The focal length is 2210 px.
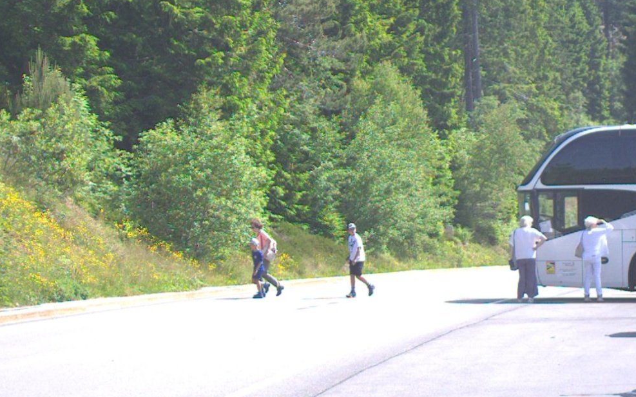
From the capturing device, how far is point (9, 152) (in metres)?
53.5

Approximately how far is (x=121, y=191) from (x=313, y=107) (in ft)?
56.6

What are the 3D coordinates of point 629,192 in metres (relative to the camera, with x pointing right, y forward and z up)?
(6.02, 42.76, 0.11)

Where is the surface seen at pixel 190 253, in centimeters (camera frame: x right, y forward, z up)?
(-344, 5961, -148)

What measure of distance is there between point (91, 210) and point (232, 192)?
6412 mm

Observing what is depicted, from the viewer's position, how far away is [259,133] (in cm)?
6469

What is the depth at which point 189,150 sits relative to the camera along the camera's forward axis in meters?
63.2

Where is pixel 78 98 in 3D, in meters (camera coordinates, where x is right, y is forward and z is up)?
(-6.01, 55.51, 2.52)

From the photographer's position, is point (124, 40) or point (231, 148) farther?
point (124, 40)

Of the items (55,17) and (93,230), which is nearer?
(93,230)

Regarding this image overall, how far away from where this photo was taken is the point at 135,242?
54.6 m

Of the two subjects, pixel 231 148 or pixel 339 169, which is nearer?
pixel 231 148

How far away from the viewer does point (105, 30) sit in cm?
6853

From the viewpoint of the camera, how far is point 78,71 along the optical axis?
66.8m

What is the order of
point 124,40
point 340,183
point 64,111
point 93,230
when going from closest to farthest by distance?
1. point 93,230
2. point 64,111
3. point 124,40
4. point 340,183

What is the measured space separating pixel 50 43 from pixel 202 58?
190 inches

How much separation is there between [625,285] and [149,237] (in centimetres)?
2033

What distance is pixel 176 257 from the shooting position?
57644 millimetres

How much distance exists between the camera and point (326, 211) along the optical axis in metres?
79.4

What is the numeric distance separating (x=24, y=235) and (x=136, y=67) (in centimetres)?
2412

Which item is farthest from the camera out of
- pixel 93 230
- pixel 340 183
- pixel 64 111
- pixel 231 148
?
pixel 340 183

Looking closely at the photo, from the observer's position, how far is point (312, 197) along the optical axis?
79023mm

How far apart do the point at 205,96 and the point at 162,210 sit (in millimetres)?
7499
